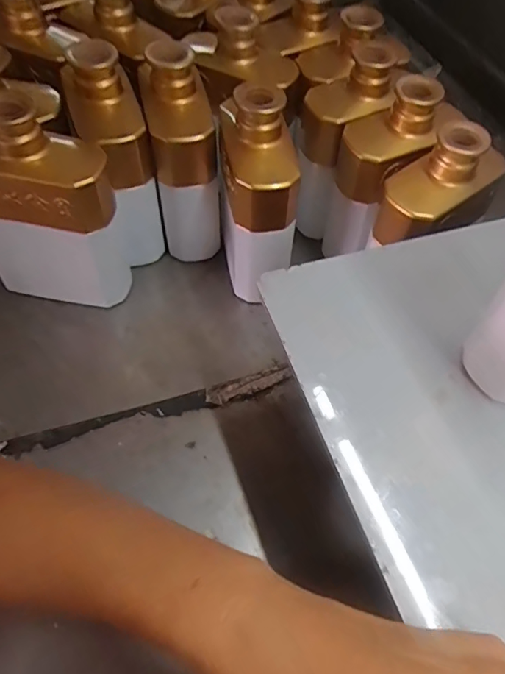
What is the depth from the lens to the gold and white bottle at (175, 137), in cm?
42.5
